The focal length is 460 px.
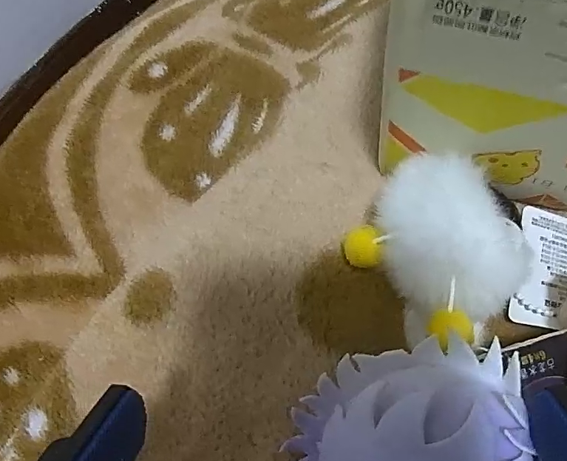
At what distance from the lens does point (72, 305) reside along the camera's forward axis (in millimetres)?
197

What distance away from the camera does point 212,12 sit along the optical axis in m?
0.286

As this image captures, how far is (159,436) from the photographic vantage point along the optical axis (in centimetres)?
15.0

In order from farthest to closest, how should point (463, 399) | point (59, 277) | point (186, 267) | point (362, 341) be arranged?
point (59, 277) > point (186, 267) > point (362, 341) > point (463, 399)

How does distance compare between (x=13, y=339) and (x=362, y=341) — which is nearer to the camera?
(x=362, y=341)

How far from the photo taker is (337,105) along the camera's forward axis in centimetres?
21.9

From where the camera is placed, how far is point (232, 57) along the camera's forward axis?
0.836ft

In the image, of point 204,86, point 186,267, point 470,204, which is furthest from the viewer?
point 204,86

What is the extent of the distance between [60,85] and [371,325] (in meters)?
0.262

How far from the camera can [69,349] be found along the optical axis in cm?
16.9

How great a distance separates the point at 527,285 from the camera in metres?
0.161

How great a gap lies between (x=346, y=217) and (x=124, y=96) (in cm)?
15.8

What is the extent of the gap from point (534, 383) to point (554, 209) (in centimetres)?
9.5

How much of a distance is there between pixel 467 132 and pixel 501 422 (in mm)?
103

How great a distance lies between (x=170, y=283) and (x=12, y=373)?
0.096 meters

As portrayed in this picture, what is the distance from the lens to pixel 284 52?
0.822 ft

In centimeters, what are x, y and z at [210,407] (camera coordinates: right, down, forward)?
(-2.7, 6.3, 15.4)

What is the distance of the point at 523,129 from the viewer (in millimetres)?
142

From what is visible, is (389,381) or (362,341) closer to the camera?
(389,381)

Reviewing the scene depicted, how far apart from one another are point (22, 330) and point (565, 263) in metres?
0.248

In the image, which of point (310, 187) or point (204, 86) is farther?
point (204, 86)

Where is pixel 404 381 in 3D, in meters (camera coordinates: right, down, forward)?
(0.030, 0.038, 0.109)

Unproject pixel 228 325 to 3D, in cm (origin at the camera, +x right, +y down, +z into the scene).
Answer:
(-2.1, 3.5, 16.8)
